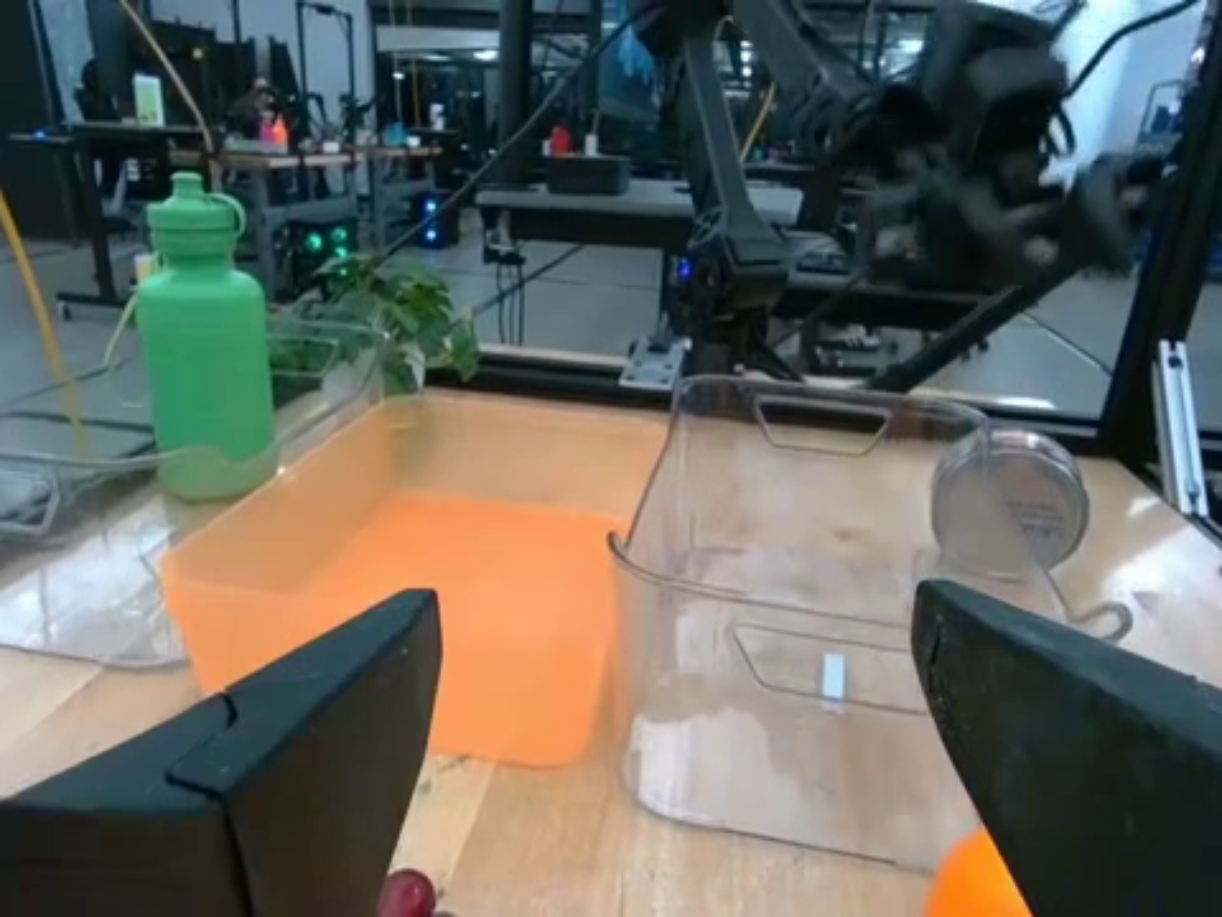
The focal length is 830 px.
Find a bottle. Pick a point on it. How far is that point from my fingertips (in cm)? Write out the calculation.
Where the fingertips would meet: at (674, 612), depth ~ 11.0 cm
Bottle: at (202, 306), depth ~ 47.9 cm
Forward = object depth - fingertip depth = 47.9 - 11.0 = 36.9 cm
Right of the fingertips ~ -24.1 cm
Down from the fingertips ~ -11.3 cm
Straight-line distance = sqrt(forward**2 + right**2 + down**2) = sqrt(36.9**2 + (-24.1)**2 + (-11.3)**2) = 45.5 cm
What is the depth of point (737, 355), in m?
0.722
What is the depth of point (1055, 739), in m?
0.078
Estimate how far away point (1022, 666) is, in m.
0.082
